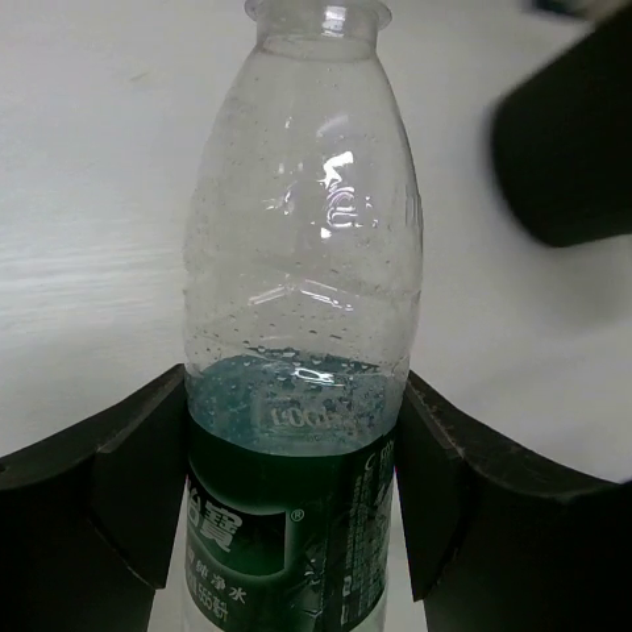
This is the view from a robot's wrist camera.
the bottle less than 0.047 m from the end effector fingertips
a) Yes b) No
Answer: a
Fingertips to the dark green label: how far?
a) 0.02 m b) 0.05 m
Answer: b
